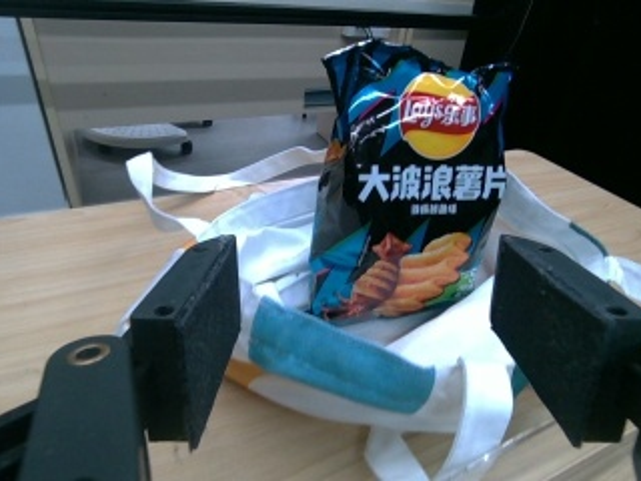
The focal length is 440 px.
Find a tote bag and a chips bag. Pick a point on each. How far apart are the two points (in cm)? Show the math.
Tote bag: pixel (409, 375), depth ≈ 20.4 cm
Chips bag: pixel (413, 177), depth ≈ 28.4 cm
Gap across the image ≈ 10.6 cm
Depth gap = 28.4 - 20.4 = 8.0 cm
Straight-line distance = sqrt(gap across the image^2 + depth gap^2) = sqrt(10.6^2 + 8.0^2) = 13.3 cm
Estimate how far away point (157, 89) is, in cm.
131.5
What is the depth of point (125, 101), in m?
1.293
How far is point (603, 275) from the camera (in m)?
0.304
